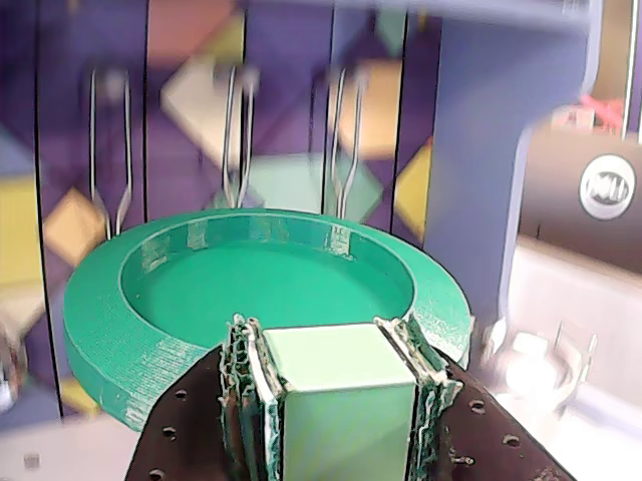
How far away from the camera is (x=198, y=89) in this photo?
1.126ft

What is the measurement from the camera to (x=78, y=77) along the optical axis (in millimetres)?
306

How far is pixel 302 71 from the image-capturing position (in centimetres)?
37.5

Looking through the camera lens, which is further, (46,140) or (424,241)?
(424,241)

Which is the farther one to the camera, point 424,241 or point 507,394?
point 424,241

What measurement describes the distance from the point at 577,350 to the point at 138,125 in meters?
0.265

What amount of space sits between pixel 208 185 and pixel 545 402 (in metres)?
0.210

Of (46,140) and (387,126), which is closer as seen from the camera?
(46,140)

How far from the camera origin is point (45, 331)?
0.324m

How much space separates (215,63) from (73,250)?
121mm

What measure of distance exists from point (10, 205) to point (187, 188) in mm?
91

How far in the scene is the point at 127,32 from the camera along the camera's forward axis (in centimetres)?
31.4

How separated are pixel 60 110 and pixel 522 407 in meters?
0.265

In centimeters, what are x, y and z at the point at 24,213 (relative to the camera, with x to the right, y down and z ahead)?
(-15.3, -1.1, 30.4)

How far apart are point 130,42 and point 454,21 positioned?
20.3cm

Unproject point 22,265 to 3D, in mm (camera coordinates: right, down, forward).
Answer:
(-156, 13, 308)

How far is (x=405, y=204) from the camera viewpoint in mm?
442

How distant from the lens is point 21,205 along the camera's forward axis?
30.2cm

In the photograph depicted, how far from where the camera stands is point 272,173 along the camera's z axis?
382mm

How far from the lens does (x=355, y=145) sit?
1.339 feet

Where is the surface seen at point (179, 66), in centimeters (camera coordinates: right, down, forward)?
(-8.5, -8.8, 33.4)
